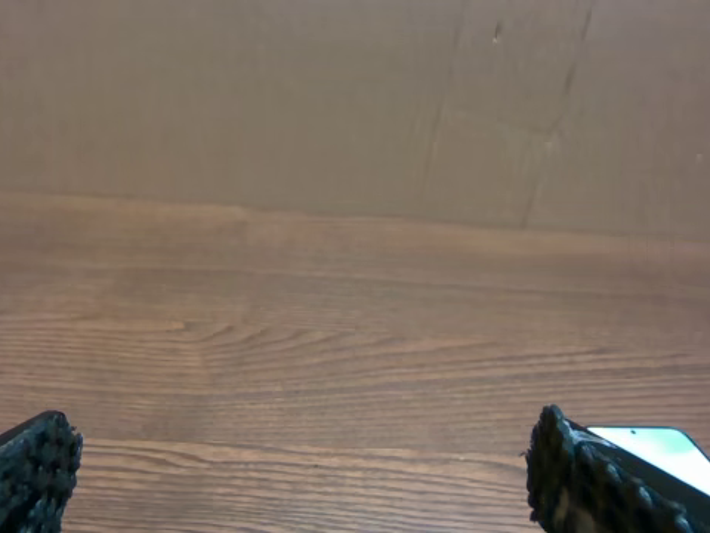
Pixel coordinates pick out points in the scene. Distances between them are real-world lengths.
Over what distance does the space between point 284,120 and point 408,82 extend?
0.150 m

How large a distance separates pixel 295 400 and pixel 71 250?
0.297m

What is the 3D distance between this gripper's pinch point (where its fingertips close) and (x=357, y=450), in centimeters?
22.4

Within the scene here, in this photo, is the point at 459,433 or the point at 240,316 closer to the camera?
the point at 459,433

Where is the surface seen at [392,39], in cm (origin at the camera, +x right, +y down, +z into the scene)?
(4.1, -25.2, 53.8)

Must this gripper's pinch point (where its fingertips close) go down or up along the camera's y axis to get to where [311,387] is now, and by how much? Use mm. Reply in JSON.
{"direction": "down", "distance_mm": 53}

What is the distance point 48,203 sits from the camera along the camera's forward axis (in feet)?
1.789

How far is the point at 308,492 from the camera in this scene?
27.1 centimetres

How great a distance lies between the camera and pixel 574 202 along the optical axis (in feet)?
2.154

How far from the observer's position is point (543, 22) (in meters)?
0.549

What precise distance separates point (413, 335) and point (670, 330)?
0.256m

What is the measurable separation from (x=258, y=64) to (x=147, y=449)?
1.390 feet

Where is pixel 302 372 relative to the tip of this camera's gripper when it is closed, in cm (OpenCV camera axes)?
(-3.0, 4.5, 26.3)

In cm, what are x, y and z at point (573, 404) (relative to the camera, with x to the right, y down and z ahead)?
(16.0, 10.2, 37.0)

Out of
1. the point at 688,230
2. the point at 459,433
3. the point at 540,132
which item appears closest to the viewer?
the point at 459,433

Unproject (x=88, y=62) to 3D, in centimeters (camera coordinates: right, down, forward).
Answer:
(-29.9, -22.8, 51.0)

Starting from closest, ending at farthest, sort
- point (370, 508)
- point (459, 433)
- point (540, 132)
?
1. point (370, 508)
2. point (459, 433)
3. point (540, 132)

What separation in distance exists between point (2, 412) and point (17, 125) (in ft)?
1.321

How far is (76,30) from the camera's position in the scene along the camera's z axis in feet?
1.620

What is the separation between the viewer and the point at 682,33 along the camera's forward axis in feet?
1.877

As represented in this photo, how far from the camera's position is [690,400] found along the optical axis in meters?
0.394

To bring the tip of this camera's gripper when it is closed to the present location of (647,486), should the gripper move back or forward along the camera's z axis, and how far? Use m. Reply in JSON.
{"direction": "back", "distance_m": 0.026}

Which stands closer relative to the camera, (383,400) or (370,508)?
(370,508)

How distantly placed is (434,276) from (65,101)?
464 millimetres

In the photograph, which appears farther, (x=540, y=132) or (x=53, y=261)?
(x=540, y=132)

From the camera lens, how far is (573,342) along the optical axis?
0.440 metres

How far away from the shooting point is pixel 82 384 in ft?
1.025
